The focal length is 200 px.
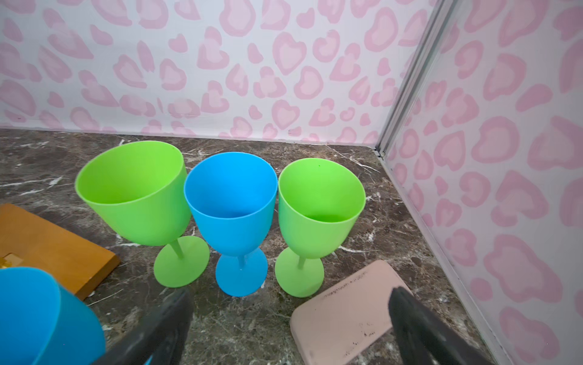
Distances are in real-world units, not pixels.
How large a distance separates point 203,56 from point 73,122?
1.232ft

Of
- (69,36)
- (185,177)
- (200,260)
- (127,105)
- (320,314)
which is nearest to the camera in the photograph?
(185,177)

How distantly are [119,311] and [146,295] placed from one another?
0.097ft

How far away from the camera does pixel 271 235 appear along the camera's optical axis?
1.131 ft

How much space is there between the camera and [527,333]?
0.937 ft

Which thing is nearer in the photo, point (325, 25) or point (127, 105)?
point (325, 25)

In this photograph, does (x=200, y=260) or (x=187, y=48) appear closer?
(x=200, y=260)

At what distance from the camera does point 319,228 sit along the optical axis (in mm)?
171

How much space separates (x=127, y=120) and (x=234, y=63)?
307 mm

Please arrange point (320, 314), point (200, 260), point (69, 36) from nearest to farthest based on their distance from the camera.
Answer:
point (320, 314)
point (200, 260)
point (69, 36)

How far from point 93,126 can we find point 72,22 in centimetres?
21.7

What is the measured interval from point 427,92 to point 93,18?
0.700 meters

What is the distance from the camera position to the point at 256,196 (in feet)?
0.757

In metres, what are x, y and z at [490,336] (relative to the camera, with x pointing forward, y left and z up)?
(0.306, -0.303, -0.216)

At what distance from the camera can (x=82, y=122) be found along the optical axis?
1.659 feet

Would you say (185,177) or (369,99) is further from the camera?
(369,99)

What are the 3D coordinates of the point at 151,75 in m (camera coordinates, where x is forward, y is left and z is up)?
(0.453, 0.308, 0.224)

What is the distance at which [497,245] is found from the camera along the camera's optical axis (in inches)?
12.89

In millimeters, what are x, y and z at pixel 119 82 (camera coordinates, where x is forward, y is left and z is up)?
(457, 382, 211)

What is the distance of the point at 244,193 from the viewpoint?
23.2cm

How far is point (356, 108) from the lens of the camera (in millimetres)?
539

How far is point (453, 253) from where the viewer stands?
397mm

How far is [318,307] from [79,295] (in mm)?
288
